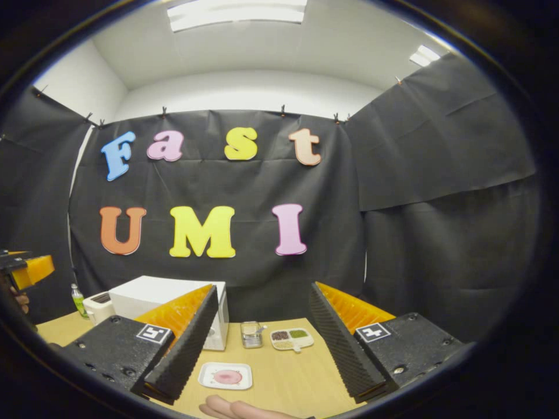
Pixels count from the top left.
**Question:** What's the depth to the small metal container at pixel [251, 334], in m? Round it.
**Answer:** 0.54

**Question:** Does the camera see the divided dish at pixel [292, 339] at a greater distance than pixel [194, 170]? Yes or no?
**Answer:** no

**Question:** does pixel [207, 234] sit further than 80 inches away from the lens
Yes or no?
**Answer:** no

